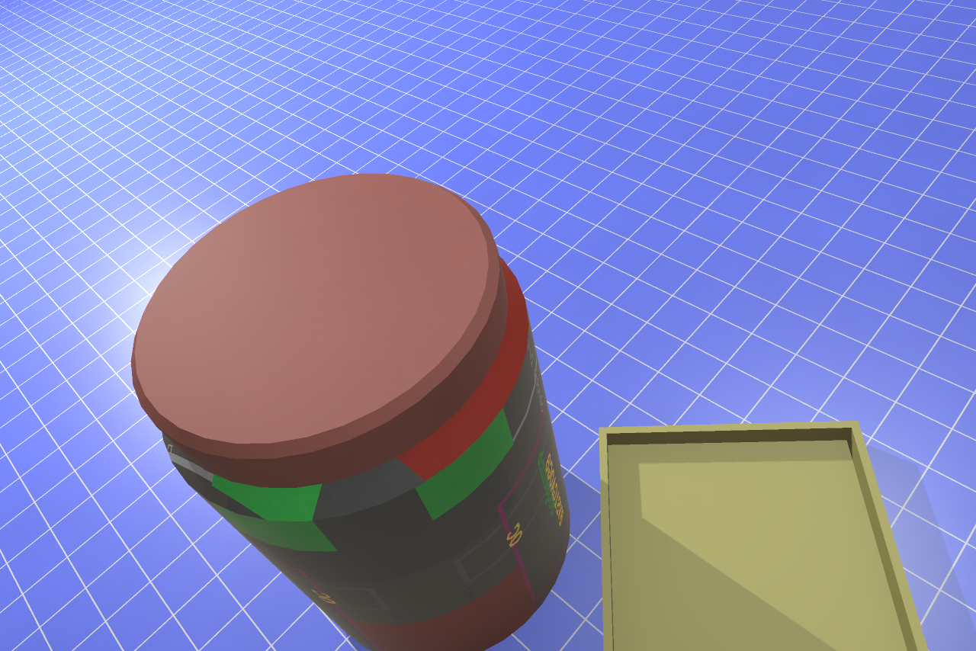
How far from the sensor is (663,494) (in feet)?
0.759

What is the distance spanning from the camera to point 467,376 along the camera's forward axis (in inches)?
5.27

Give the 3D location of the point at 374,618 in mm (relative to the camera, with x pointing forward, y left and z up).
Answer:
(178, 29, -76)

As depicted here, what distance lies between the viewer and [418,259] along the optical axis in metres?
0.148

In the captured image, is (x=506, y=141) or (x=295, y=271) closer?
(x=295, y=271)

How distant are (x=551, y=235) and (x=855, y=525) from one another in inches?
6.99

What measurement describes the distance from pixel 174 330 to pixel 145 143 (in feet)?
1.239

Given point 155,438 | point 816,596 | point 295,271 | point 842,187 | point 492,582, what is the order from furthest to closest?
1. point 842,187
2. point 155,438
3. point 816,596
4. point 492,582
5. point 295,271

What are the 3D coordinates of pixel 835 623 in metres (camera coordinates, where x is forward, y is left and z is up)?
(0.197, -0.099, -0.085)

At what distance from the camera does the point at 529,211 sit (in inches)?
13.56

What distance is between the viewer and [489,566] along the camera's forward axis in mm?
173

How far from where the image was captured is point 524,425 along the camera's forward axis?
0.157 m

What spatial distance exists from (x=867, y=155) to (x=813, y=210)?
0.047 meters

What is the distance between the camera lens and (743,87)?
380 millimetres

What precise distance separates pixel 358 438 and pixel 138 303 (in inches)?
11.07

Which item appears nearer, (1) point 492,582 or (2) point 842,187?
(1) point 492,582

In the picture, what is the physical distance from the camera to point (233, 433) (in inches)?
4.97

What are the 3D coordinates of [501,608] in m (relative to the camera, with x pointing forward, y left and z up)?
(0.193, -0.004, -0.079)

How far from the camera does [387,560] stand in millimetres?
151

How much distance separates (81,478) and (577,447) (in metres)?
0.206

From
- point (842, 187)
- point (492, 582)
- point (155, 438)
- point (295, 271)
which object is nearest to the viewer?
point (295, 271)

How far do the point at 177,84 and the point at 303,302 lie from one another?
45.2 centimetres

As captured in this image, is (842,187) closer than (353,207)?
No
